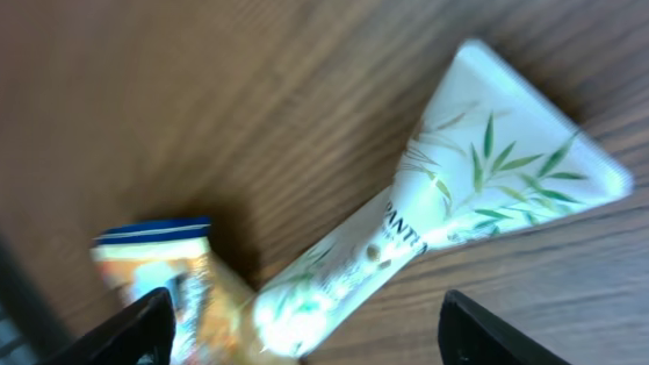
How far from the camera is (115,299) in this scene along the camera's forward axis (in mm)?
379

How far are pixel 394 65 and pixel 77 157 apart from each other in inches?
11.54

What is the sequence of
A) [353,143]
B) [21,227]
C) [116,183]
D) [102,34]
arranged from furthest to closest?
[21,227]
[116,183]
[102,34]
[353,143]

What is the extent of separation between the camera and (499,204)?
0.150 meters

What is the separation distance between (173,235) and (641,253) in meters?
0.235

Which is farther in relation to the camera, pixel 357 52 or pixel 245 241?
pixel 245 241

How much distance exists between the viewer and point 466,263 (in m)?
0.208

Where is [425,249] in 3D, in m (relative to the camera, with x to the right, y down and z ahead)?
(0.043, 0.028, 0.163)

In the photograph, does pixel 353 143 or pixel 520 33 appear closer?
pixel 520 33

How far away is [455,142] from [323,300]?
98 mm

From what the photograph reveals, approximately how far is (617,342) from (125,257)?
11.19 inches

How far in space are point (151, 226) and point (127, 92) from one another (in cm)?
10.8

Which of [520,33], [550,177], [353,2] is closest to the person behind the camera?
[550,177]

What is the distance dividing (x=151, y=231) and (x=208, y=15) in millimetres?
139

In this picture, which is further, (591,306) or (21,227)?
(21,227)

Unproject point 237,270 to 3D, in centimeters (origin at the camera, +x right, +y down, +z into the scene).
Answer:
(-6.7, 6.7, 28.6)

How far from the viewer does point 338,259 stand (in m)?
0.181

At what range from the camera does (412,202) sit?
0.508ft

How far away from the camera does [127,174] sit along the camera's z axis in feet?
0.995

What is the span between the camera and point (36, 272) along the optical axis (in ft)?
1.436

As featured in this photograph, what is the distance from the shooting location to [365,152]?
0.690 feet

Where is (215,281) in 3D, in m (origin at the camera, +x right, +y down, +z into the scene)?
(-0.064, 0.058, 0.218)

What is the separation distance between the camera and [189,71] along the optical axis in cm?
24.0
